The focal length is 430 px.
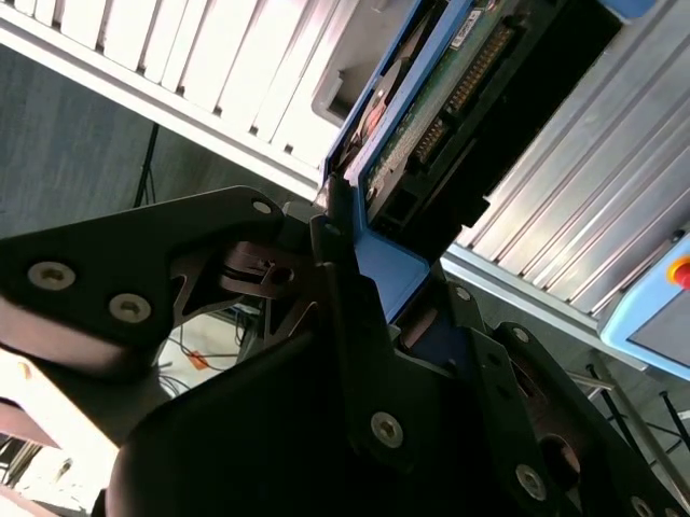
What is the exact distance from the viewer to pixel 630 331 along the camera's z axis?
1.679ft

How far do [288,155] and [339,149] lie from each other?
22.9cm

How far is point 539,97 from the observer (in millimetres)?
107

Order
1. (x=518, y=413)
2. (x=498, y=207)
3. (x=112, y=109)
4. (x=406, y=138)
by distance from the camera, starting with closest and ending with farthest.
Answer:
(x=518, y=413) < (x=406, y=138) < (x=498, y=207) < (x=112, y=109)

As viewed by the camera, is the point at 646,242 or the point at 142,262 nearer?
the point at 142,262

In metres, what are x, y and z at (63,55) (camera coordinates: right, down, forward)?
(-0.269, -0.193, 0.405)

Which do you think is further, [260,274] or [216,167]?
[216,167]

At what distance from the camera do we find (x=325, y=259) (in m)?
0.103

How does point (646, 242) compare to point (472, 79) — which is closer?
point (472, 79)

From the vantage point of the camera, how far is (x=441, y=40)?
137 mm

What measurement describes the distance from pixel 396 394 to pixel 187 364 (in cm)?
159.3

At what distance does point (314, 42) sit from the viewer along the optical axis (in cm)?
39.5

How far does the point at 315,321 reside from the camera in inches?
3.60

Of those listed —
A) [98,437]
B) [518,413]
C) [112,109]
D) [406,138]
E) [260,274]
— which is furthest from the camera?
[112,109]

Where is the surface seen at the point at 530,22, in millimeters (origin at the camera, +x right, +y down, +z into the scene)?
(44, -56, 100)

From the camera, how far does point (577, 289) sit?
533 mm

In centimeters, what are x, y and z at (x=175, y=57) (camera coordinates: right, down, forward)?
(-16.0, -18.9, 40.2)

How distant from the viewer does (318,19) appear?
15.18 inches

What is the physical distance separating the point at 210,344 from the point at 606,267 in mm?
1265

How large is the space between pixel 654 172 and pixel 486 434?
504mm

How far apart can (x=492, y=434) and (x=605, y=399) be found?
1.880m

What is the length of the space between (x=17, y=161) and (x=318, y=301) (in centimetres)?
160.7

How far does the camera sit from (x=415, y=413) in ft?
0.242
